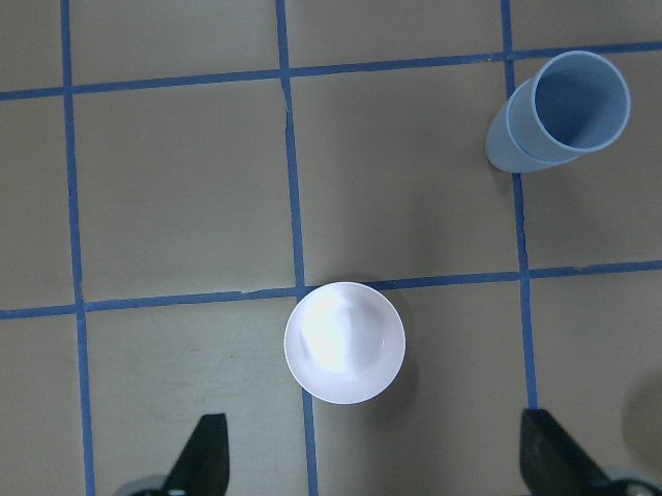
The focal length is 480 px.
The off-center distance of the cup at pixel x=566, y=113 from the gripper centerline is 19.9 cm to the right.
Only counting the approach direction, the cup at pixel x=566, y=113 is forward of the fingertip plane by 30.2 cm.
